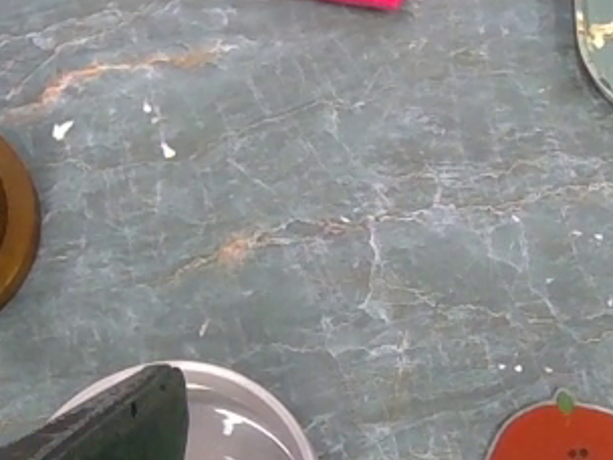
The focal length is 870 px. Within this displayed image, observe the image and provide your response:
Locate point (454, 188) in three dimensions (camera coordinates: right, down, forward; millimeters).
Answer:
(70, -19, 406)

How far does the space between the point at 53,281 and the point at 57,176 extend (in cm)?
4.9

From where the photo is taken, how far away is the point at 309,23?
0.44m

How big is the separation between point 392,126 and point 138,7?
13.5 cm

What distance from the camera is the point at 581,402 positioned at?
36.6cm

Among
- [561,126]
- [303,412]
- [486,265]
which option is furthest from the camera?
[561,126]

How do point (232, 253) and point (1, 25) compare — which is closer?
point (232, 253)

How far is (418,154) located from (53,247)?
166mm

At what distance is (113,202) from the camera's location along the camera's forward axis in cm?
40.0

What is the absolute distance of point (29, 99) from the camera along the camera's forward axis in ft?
1.38

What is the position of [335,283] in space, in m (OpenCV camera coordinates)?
(0.014, 0.024, 0.387)

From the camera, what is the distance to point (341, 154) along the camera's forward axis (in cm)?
41.2

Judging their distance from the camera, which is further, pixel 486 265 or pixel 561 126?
pixel 561 126

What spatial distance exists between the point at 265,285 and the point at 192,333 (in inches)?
1.45

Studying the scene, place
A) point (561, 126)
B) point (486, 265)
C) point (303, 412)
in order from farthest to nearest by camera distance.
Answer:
point (561, 126)
point (486, 265)
point (303, 412)

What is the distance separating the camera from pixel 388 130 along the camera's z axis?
1.371 ft

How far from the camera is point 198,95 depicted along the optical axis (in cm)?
42.2

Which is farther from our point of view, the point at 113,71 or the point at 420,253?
the point at 113,71

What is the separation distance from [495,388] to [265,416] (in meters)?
0.11

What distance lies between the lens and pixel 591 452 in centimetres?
35.6

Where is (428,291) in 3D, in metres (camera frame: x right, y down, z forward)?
(0.055, 0.028, 0.386)

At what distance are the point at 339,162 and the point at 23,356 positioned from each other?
0.519 feet

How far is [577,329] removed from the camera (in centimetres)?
38.0
